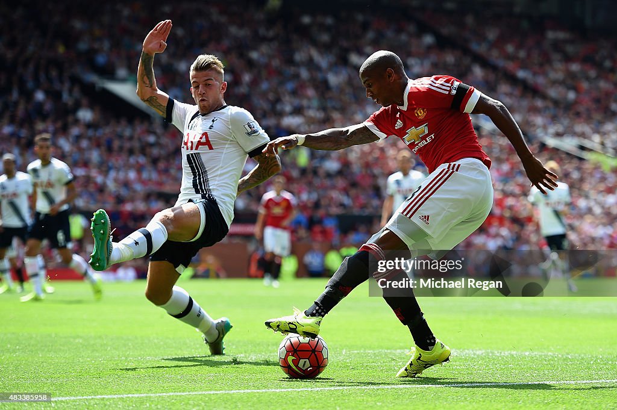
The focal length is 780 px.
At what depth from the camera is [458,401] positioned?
178 inches

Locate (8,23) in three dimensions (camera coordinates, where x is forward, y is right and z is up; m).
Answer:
(30.05, -11.53, 6.96)

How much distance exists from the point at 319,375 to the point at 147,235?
5.38 ft

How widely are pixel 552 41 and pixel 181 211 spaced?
41912mm

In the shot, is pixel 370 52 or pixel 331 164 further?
pixel 370 52

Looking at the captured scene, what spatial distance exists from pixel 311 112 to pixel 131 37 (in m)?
8.14

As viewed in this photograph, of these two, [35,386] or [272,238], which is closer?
[35,386]

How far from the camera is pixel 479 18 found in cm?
4409

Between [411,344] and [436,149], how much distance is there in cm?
276

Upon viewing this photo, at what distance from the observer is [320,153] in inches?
1206

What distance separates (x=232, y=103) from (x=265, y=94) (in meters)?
3.01

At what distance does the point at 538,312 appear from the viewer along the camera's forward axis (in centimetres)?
1219

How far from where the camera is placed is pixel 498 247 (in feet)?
93.5

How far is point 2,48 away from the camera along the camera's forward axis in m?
29.1

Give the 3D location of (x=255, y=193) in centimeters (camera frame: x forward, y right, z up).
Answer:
(2775, -187, 41)

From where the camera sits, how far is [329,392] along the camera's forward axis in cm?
481

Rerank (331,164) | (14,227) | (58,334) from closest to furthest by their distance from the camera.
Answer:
(58,334), (14,227), (331,164)

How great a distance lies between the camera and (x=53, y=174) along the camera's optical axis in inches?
534

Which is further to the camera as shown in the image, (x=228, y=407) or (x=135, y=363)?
(x=135, y=363)

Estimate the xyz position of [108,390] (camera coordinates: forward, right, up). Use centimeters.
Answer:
(488, -125, -116)

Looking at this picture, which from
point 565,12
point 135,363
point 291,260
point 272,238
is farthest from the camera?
point 565,12

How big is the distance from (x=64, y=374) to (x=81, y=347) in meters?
1.86

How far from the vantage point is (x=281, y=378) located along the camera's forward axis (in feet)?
18.0
